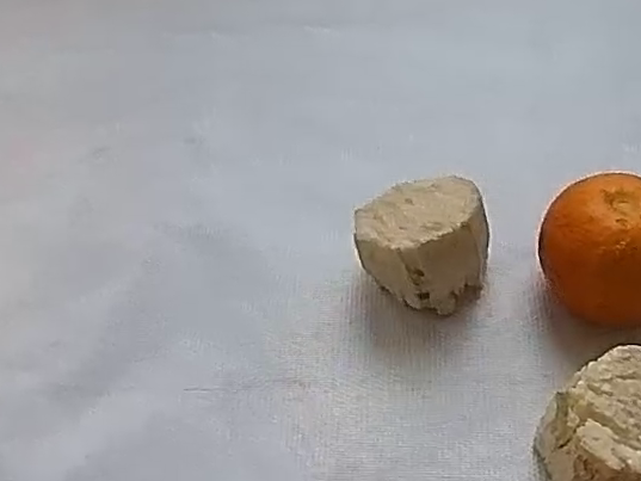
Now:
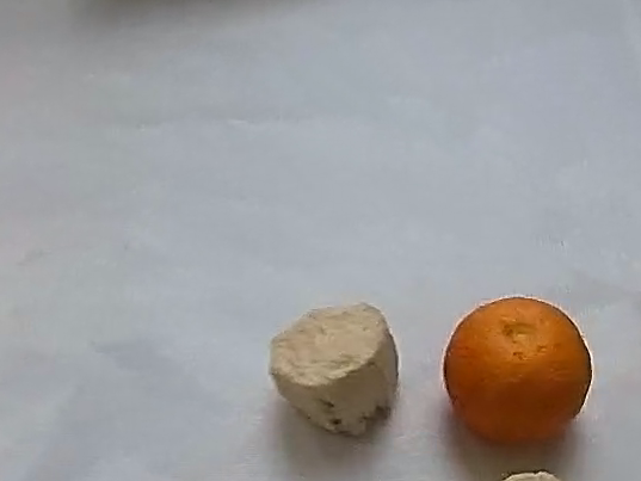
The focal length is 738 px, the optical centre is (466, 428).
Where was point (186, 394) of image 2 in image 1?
[259, 276]
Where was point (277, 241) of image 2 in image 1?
[356, 134]
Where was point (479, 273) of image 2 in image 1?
[568, 167]
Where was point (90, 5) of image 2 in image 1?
out of view
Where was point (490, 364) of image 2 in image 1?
[591, 233]
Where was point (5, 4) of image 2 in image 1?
out of view
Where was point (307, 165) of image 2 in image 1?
[385, 67]
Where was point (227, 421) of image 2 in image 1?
[304, 302]
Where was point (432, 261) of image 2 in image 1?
[519, 155]
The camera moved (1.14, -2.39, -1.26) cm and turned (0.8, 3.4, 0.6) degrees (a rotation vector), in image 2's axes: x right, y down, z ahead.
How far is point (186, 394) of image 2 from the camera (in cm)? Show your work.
Match in image 1: (259, 276)
Lens distortion: too large to triangulate
Depth ≈ 17.3 cm
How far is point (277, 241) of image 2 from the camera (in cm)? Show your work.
Match in image 1: (356, 134)
Lens distortion: too large to triangulate
Depth ≈ 19.7 cm
